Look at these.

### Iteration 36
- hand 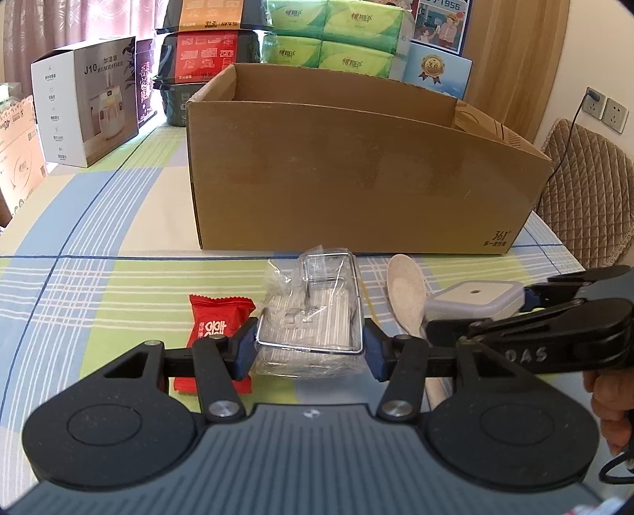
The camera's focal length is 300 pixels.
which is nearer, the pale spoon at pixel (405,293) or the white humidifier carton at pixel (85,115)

pale spoon

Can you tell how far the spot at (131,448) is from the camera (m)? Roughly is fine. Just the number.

0.04

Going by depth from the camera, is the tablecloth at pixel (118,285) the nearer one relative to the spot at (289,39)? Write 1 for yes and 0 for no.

1

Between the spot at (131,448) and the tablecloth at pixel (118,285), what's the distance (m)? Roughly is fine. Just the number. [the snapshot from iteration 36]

0.20

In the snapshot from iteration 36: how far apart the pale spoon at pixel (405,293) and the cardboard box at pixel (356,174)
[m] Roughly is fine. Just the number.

0.11


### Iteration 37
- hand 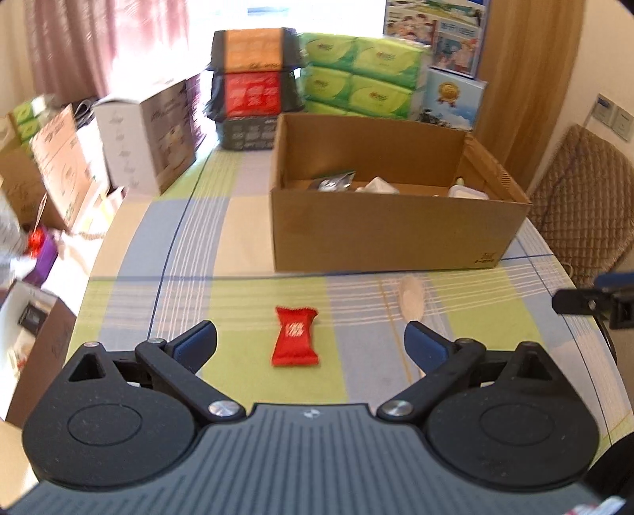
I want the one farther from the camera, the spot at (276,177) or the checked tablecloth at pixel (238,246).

checked tablecloth at pixel (238,246)

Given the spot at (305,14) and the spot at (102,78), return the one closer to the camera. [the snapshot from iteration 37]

spot at (102,78)

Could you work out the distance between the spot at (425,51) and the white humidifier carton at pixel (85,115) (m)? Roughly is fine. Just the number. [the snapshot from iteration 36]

0.58


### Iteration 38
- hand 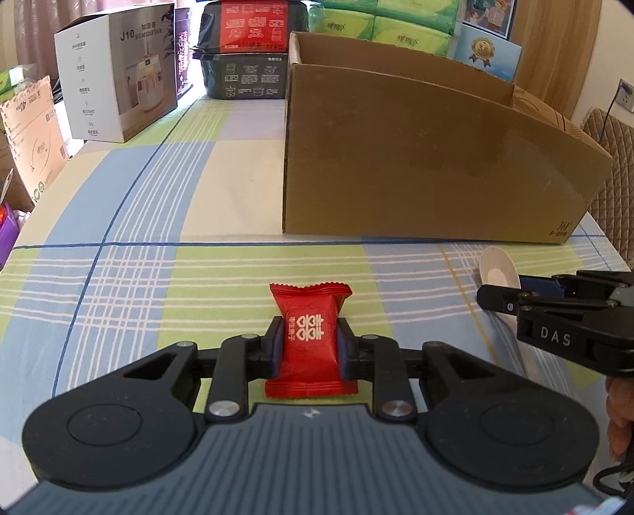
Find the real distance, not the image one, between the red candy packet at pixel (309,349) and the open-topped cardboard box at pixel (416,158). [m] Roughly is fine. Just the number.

0.14

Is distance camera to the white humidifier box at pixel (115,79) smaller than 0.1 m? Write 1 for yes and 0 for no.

0

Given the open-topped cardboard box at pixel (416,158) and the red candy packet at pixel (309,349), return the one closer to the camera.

red candy packet


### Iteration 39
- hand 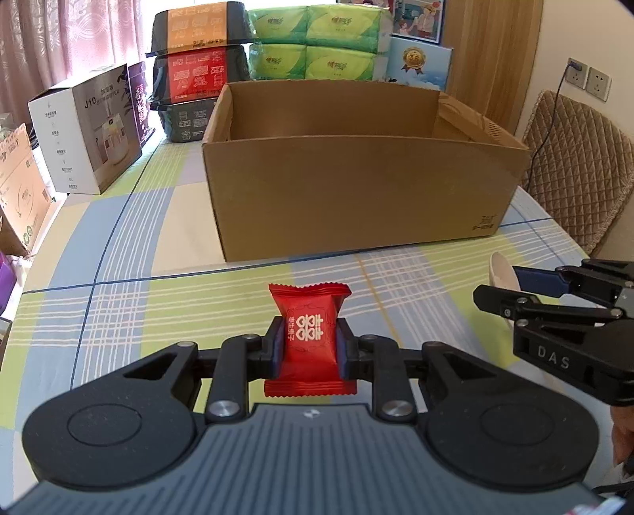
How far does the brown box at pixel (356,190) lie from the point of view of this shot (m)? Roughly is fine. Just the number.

0.25

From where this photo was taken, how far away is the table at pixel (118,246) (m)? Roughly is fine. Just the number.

0.30

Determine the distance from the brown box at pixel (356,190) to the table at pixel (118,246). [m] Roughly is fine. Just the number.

0.28

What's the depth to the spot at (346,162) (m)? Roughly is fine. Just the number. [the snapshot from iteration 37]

0.50

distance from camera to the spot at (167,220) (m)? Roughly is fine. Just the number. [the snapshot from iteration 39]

0.34

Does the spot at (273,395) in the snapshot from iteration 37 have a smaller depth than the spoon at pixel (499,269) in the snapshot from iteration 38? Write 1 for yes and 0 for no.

0

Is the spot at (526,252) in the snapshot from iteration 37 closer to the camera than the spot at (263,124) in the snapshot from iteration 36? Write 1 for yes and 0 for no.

0

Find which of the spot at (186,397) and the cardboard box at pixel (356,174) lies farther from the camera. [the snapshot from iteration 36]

cardboard box at pixel (356,174)

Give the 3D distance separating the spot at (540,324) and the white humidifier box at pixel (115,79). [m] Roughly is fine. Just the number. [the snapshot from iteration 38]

0.46

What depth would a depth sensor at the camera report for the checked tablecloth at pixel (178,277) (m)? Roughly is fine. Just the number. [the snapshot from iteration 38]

0.19

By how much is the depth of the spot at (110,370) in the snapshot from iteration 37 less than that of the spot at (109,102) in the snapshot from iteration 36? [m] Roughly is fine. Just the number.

0.26

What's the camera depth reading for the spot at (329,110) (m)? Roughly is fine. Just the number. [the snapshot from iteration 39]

0.40

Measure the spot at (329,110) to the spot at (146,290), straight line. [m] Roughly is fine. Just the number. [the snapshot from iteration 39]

0.34

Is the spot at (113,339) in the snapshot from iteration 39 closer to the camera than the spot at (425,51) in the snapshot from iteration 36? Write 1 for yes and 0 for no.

1

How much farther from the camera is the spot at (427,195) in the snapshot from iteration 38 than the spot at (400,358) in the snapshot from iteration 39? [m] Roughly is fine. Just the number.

0.12

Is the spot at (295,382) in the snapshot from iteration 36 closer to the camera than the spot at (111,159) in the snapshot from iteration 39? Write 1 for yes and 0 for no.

1

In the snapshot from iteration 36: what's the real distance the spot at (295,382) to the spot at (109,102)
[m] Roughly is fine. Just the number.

0.45

